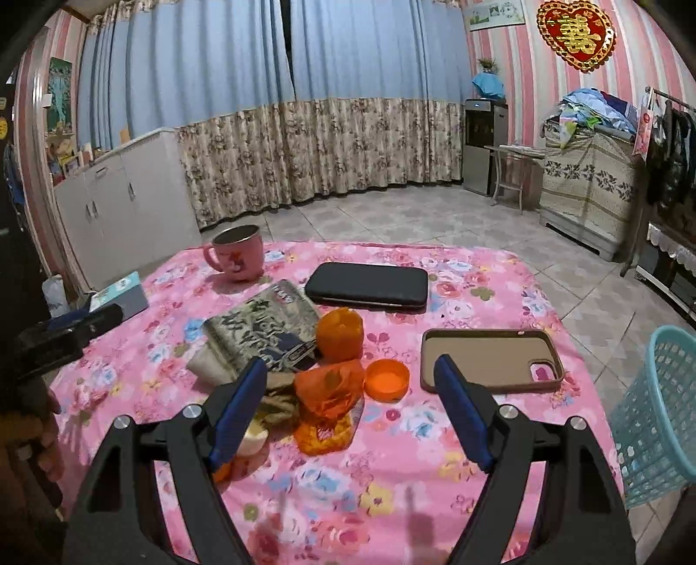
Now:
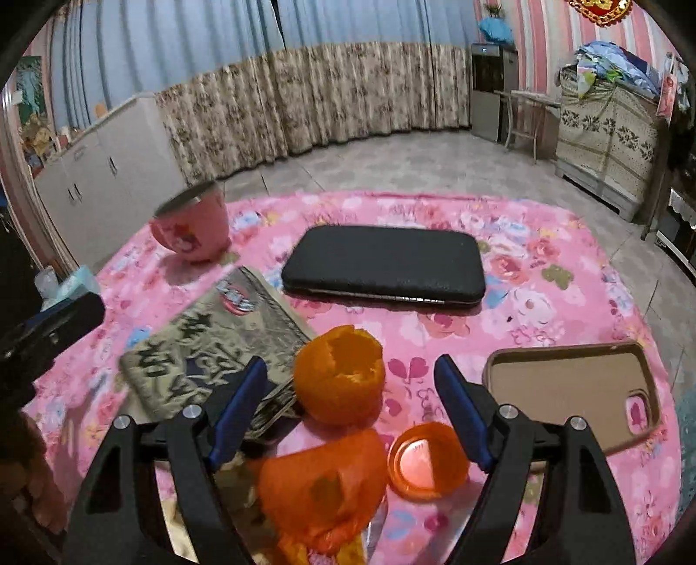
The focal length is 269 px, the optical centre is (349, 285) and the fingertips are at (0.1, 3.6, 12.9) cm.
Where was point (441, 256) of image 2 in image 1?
[402, 281]
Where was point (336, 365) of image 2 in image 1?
[339, 321]
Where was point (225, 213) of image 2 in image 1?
[263, 248]
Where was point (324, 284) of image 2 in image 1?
[331, 295]
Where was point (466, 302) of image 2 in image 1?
[415, 305]
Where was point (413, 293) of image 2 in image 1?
[383, 300]
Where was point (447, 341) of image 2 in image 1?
[402, 326]
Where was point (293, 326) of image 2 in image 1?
[314, 313]
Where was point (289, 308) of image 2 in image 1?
[312, 304]
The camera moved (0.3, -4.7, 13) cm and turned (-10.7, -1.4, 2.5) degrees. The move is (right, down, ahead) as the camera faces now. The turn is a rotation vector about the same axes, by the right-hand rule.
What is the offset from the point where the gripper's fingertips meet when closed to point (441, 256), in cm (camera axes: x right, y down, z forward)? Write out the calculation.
Same point in image 1: (402, 281)
Lens distortion: too large to triangulate
Depth ≈ 19.5 cm
Right of the camera ≈ 7.0 cm
Down from the camera ≈ -2.2 cm
From the fingertips = (right, down, depth) − fingertips = (7.0, -2.2, 19.5) − (0.1, 3.6, 12.9) = (6.9, -5.8, 6.6) cm
Between the fingers? no
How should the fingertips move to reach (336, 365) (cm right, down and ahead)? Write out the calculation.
Same point in image 1: (339, 321)
Lens distortion: small
With the camera's turn undone = (339, 321) rotated by (10.7, 1.4, -2.5) degrees = (346, 271)
Shift in y = 271 − 365 = -94 px
Pixels from centre = 271 − 285 = -14 px
Depth = (focal length × move down − pixels from centre × move ahead) ÷ shift = (269 × (-4.7) − (-14) × 13) ÷ (-94) = (-1264.3 − (-182)) ÷ (-94) = -1082.3 ÷ (-94) = 11.5 cm
Right of the camera = (x − centre x) × depth ÷ focal length = (336 − 349) × 11.5 ÷ 269 = -0.6 cm
Down from the camera = (y − centre y) × depth ÷ focal length = (365 − 285) × 11.5 ÷ 269 = 3.4 cm
From the fingertips = (right, down, depth) − fingertips = (-0.6, 3.4, 11.5) − (0.1, 3.6, 12.9) = (-0.7, -0.2, -1.4) cm
Between the fingers? yes
